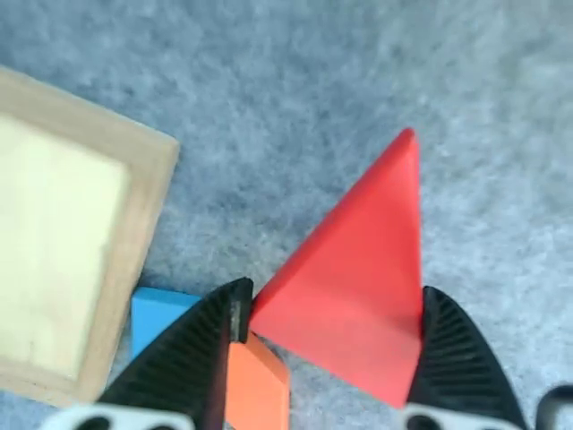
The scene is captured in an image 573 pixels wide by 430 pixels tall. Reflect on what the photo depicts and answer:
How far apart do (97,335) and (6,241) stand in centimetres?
4.4

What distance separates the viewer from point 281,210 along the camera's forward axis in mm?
132

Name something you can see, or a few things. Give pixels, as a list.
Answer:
- red triangle (358,269)

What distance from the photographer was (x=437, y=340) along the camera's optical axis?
95 millimetres

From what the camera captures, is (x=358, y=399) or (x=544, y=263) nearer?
(x=544, y=263)

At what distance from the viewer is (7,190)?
0.130 meters

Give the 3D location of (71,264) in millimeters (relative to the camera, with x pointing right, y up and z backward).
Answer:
(-77, -17, -139)

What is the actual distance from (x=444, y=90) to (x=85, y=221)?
11.9 centimetres

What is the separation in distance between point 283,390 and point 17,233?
10.7 centimetres

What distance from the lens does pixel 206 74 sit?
116mm

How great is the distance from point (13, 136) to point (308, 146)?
0.290 ft

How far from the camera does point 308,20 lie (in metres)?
0.110

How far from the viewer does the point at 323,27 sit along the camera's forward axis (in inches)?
4.34

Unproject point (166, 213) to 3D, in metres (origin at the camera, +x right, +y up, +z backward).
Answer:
(-0.043, 0.001, -0.134)

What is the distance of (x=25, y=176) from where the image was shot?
127 mm

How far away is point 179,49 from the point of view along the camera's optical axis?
11.4cm

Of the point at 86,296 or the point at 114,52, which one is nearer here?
the point at 114,52

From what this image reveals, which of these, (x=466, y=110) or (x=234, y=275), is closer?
(x=466, y=110)
